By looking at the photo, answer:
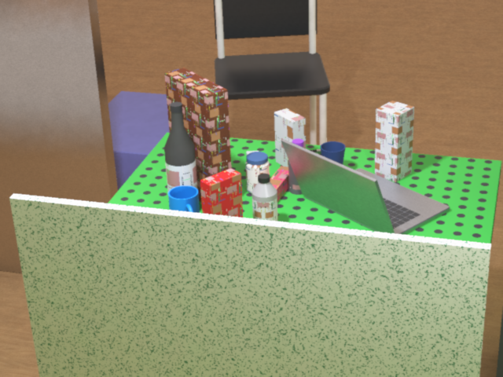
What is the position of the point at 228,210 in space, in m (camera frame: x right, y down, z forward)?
(-0.055, 0.053, 2.389)

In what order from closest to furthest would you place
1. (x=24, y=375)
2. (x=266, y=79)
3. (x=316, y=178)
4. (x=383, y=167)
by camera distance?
(x=316, y=178)
(x=383, y=167)
(x=24, y=375)
(x=266, y=79)

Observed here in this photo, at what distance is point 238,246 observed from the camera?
2.054 meters

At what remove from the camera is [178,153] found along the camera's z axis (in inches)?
97.36

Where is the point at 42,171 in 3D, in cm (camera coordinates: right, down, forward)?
(-69.7, -5.6, 335.3)

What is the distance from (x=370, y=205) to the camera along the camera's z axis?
2390mm

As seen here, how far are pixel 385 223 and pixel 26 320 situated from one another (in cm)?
146.2

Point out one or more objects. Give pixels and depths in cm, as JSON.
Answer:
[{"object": "jar", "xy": [255, 167], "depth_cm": 261.9}, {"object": "bottle", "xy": [265, 199], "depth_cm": 244.2}]

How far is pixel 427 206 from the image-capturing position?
100.30 inches

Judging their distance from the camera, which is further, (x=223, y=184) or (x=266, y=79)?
(x=266, y=79)

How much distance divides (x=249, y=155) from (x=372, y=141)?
190.8cm

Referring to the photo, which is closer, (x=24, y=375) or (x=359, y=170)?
(x=359, y=170)

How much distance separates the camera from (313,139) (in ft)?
14.262

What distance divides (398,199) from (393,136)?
17.4 cm

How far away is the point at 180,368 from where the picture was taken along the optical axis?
2249 millimetres

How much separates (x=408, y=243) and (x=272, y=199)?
571mm

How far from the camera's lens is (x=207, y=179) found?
2352mm

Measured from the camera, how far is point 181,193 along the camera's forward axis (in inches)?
98.70
